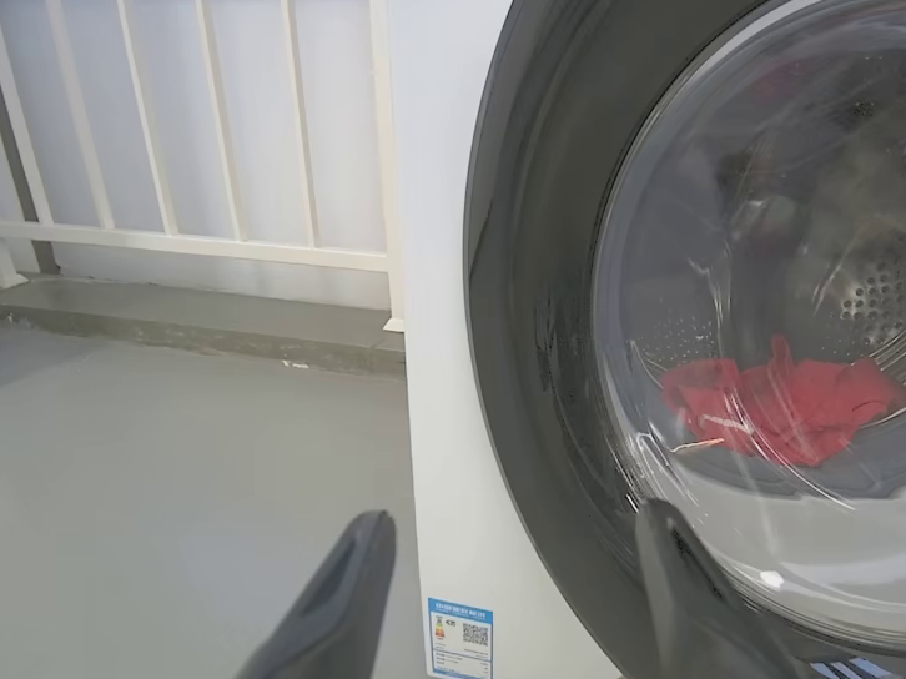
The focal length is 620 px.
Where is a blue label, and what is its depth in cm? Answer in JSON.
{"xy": [463, 642], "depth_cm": 56.0}
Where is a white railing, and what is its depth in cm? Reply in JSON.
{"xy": [217, 115], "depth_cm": 101.1}
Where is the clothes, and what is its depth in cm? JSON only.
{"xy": [784, 410], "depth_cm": 44.7}
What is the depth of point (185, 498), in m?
0.828
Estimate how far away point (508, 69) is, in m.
0.317
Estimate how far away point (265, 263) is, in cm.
124.1
